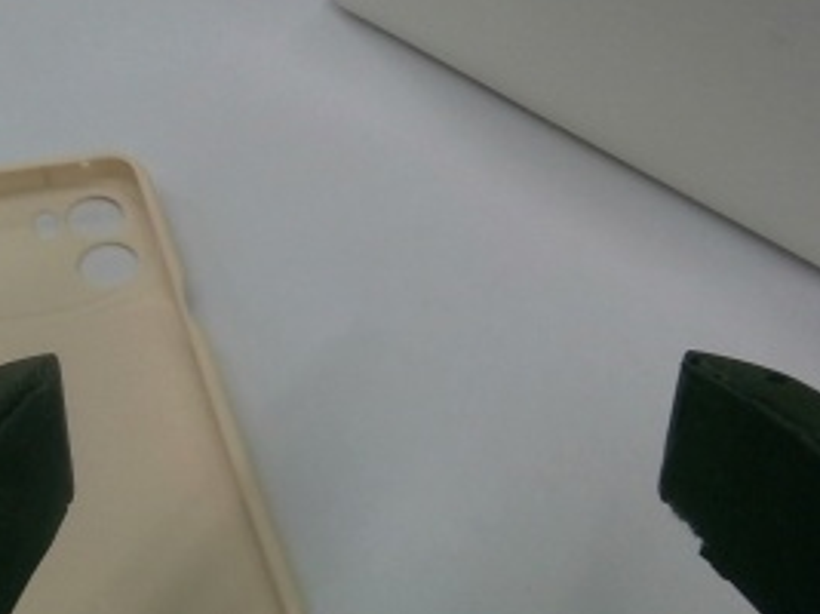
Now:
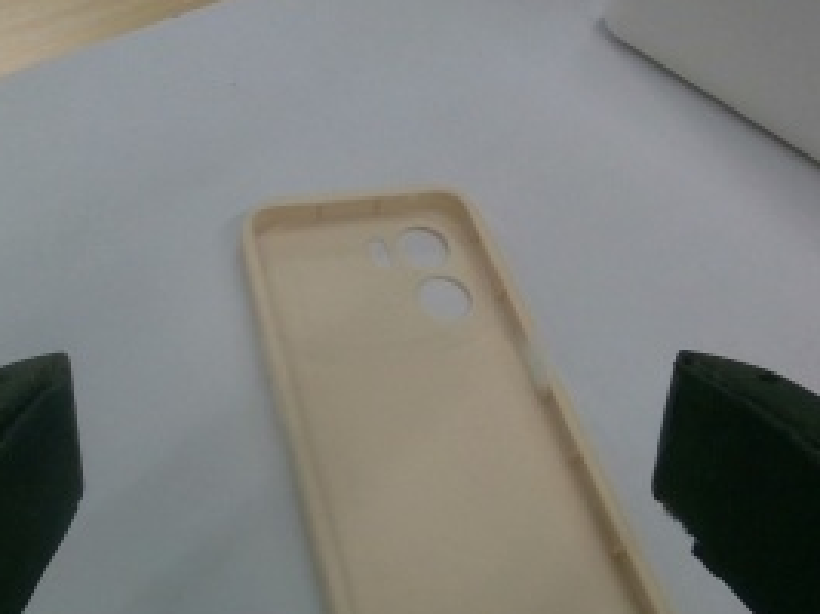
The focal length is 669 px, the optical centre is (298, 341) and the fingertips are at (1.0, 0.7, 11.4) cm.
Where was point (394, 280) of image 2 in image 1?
[57, 250]
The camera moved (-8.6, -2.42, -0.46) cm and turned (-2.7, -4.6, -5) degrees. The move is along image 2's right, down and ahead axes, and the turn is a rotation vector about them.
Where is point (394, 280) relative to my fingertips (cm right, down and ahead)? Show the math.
Match in image 1: (57, 250)
Lens distortion: small
With the camera's turn undone = (57, 250) rotated by (2.7, 4.6, 5) degrees = (124, 202)
Disparity in x = 124 - 394 = -270 px
Pixels from centre = 124 - 298 = -174 px
Depth = (focal length * move right - pixels from centre * move ahead) / disparity = (669 * (-8.6) - (-174) * (-0.46)) / (-270) = (-5753.4 - 80.04) / (-270) = -5833.44 / (-270) = 21.6 cm
Right of the camera = (x - centre x) * depth / focal length = (394 - 298) * 21.6 / 669 = 3.1 cm
Down from the camera = (y - centre y) * depth / focal length = (280 - 341) * 21.6 / 669 = -2.0 cm
Offset = (right, down, depth) - fingertips = (3.1, -2.0, 21.6) - (1.0, 0.7, 11.4) = (2.1, -2.7, 10.2) cm
Between the fingers? no
